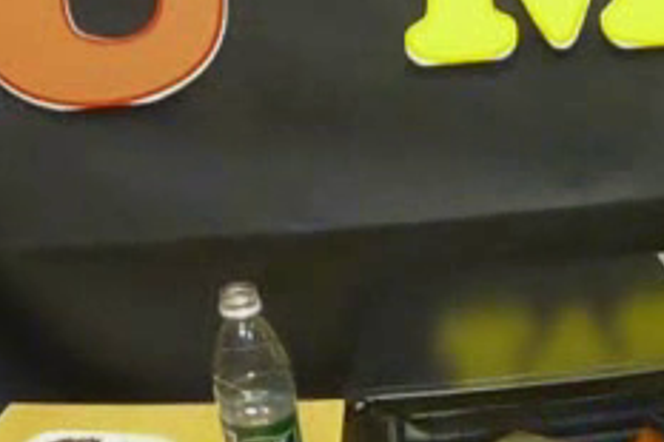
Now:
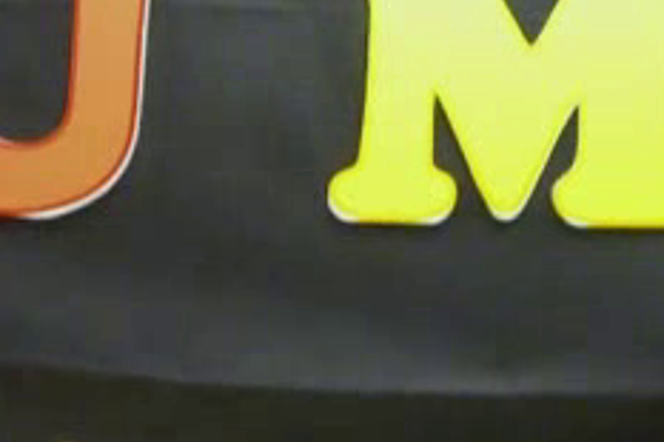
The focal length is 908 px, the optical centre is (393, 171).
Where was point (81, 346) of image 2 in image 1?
[201, 214]
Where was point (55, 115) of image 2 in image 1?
[147, 8]
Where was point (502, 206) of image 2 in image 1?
[559, 37]
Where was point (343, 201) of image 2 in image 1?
[419, 49]
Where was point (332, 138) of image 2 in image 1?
out of view
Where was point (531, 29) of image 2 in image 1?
out of view
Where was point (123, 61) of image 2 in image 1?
out of view
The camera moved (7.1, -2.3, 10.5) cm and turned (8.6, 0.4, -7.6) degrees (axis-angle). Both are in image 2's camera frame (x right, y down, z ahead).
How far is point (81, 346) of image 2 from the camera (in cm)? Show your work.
Match in image 1: (201, 214)
Lens distortion: too large to triangulate
Depth by eye ≈ 74.4 cm
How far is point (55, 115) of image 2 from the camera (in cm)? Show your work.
Match in image 1: (147, 8)
Lens distortion: too large to triangulate
Depth by eye ≈ 74.2 cm
